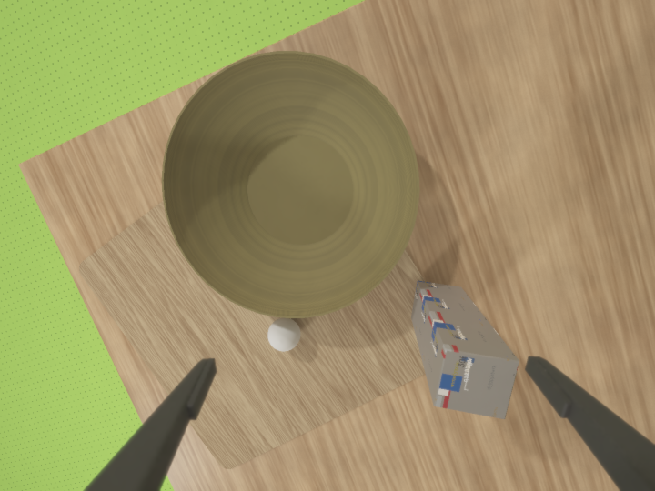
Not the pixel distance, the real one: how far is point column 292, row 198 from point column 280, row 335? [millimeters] 140
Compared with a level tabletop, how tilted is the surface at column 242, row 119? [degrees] 41
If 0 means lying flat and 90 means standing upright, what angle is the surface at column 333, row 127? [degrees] 37
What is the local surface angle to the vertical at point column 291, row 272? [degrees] 50
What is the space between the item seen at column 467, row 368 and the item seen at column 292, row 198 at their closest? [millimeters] 39
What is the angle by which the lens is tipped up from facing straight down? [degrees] 13
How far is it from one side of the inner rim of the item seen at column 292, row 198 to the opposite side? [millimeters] 222
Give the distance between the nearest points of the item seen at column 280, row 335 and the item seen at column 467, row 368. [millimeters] 118
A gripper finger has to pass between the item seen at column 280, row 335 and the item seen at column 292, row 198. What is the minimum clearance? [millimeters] 36
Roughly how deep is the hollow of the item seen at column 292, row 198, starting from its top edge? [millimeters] 60
